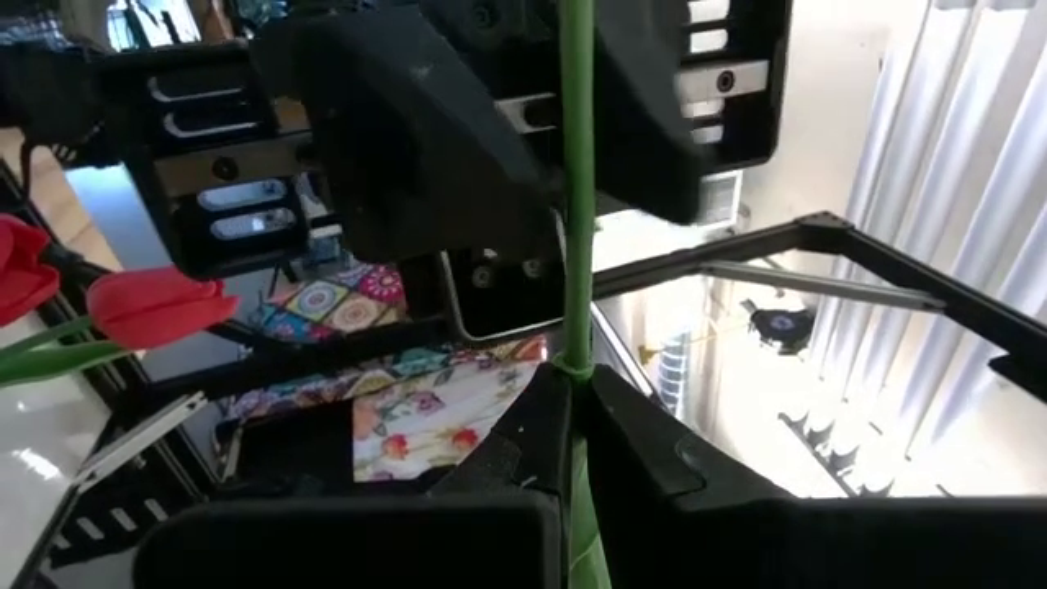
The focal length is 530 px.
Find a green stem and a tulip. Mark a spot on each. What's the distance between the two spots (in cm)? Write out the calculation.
Green stem: at (583, 144), depth ~ 8.8 cm
Tulip: at (151, 308), depth ~ 19.8 cm
Offset across the image ~ 15.5 cm
Depth offset = 19.8 - 8.8 = 11.0 cm
Straight-line distance = sqrt(offset across the image**2 + depth offset**2) = sqrt(15.5**2 + 11.0**2) = 19.0 cm
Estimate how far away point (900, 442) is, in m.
2.275
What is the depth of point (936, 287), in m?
0.702
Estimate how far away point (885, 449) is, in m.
2.357
